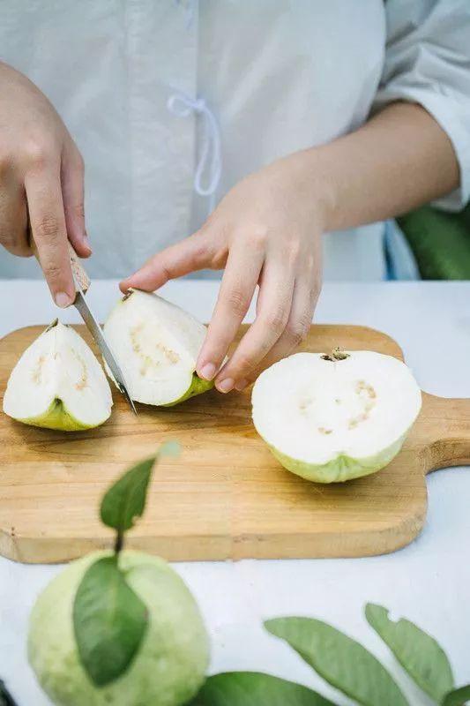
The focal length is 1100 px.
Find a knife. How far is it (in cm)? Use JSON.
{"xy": [93, 321], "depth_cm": 63.6}
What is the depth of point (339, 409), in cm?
57.0
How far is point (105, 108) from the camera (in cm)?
76.1
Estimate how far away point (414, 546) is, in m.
0.553
